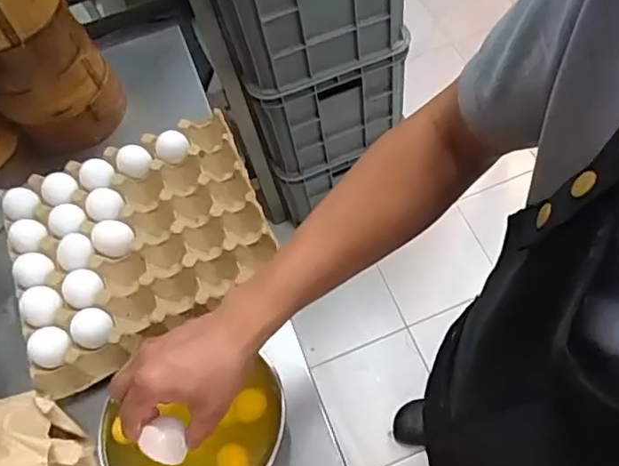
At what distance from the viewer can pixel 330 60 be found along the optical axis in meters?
1.086

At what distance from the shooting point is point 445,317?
1416mm

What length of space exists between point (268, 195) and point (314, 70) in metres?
0.470

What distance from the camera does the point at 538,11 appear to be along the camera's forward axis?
30.3 cm

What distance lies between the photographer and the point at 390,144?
430mm

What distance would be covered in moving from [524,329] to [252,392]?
269 millimetres

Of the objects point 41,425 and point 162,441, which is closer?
point 162,441

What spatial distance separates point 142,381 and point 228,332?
0.233ft

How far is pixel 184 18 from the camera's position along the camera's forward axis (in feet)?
4.413

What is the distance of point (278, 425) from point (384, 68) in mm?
851

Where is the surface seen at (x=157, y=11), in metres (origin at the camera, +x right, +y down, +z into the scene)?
(-0.354, -0.521, 1.325)

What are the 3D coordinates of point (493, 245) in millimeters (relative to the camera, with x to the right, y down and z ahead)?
(490, 32, 1413)

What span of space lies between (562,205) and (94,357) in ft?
1.632

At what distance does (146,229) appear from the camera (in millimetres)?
678

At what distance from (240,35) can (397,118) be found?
0.457 m

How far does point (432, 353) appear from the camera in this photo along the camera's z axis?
54.59 inches

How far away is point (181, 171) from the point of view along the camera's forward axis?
70.1cm

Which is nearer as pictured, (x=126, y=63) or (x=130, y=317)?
(x=130, y=317)

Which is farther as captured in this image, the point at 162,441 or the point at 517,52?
the point at 162,441

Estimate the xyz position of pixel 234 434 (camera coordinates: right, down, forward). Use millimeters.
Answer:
(-68, 183, 500)

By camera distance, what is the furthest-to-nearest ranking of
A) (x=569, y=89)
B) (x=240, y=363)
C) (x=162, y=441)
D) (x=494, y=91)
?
1. (x=162, y=441)
2. (x=240, y=363)
3. (x=494, y=91)
4. (x=569, y=89)

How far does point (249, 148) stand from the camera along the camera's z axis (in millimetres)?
1354

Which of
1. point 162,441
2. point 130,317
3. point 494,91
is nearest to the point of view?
point 494,91
